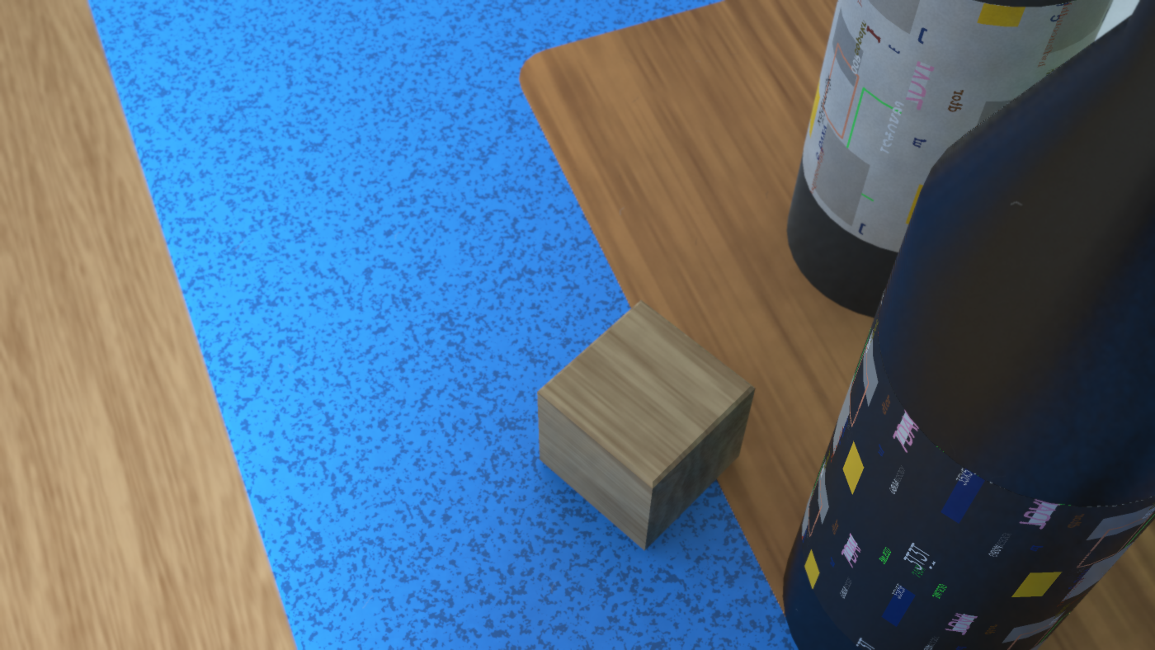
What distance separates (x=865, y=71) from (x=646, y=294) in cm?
12.4

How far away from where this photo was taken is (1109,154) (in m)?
0.212

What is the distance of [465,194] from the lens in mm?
497

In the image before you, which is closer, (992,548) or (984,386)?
(984,386)

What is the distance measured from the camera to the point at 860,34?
0.379 m

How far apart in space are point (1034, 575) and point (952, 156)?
0.101m

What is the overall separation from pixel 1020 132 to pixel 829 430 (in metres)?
0.222

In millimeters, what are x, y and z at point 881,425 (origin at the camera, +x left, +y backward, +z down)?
(-67, -287, 22)

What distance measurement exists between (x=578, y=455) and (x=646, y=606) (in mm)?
52

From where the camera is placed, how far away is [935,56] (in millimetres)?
361

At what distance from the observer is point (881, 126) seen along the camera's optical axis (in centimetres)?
39.3

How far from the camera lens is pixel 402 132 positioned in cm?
51.4

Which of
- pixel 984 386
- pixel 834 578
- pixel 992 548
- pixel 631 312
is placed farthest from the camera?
pixel 631 312

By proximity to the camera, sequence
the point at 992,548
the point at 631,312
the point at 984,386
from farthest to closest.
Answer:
the point at 631,312 > the point at 992,548 > the point at 984,386

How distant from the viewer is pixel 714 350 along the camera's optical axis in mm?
458

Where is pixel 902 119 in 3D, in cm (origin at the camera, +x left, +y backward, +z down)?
(-9.7, -38.6, -6.1)

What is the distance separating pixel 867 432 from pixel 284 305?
24.6 cm

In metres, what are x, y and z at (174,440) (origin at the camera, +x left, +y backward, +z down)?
(0.460, -1.476, 0.131)

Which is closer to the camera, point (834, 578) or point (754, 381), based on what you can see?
point (834, 578)

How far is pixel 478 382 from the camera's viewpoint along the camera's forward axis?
45.1cm

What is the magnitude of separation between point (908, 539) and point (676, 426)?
101 mm

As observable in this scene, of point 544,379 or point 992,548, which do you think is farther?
point 544,379

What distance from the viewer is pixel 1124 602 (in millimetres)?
408
